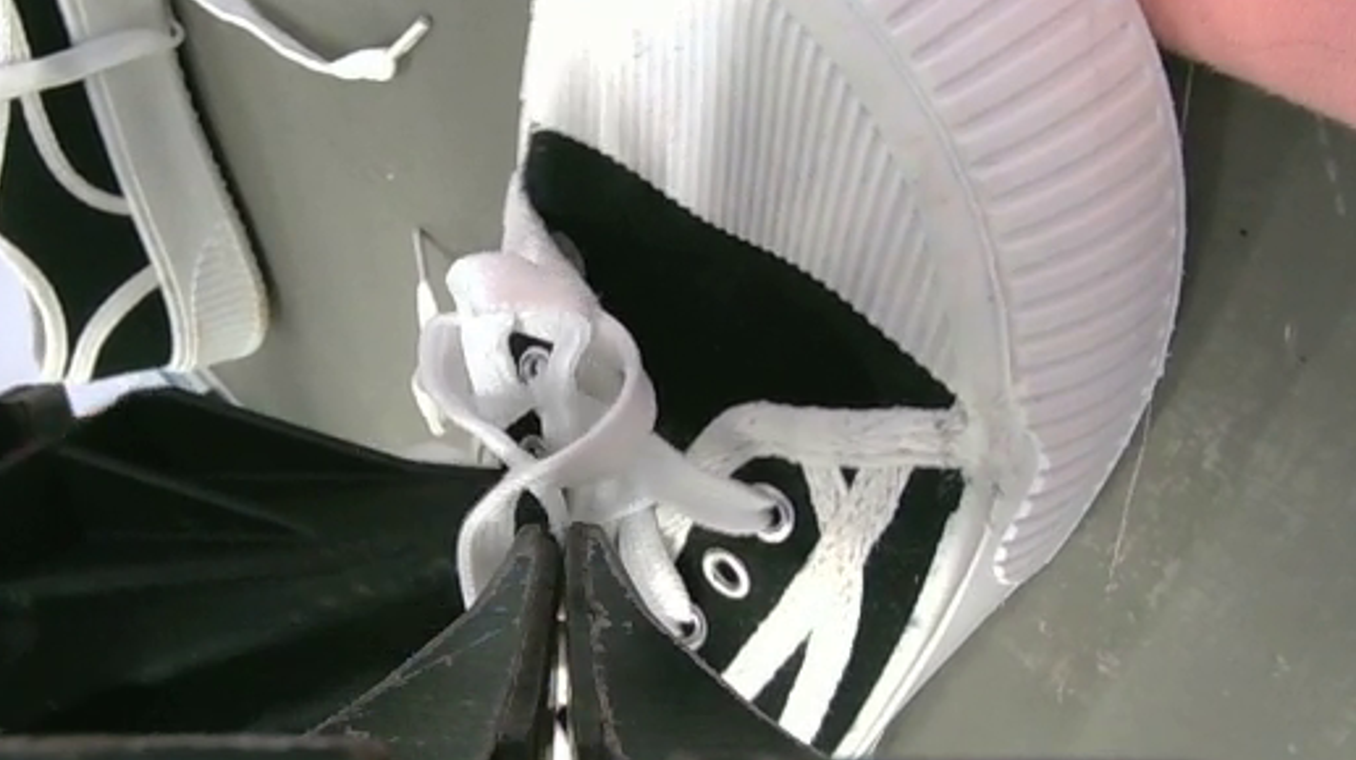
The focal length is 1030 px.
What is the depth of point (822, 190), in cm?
11.6
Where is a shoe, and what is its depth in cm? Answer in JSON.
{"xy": [848, 134], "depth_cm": 11.0}
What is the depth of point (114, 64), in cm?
33.2
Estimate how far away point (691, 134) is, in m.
0.128
